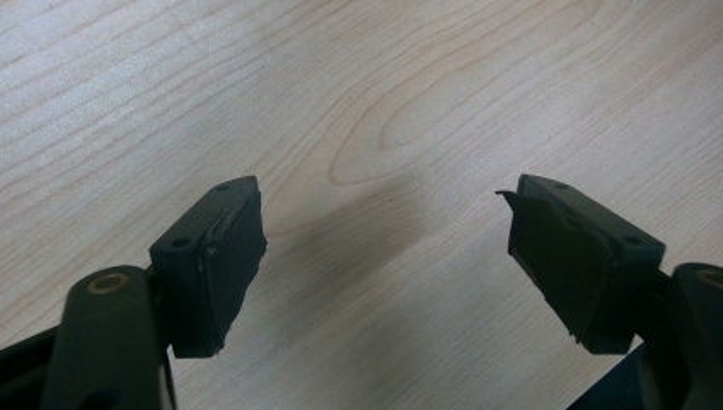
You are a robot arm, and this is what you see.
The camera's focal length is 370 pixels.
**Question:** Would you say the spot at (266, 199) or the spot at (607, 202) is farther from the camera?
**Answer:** the spot at (607, 202)

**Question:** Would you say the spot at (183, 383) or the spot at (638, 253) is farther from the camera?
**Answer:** the spot at (183, 383)

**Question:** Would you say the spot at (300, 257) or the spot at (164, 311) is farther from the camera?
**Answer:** the spot at (300, 257)

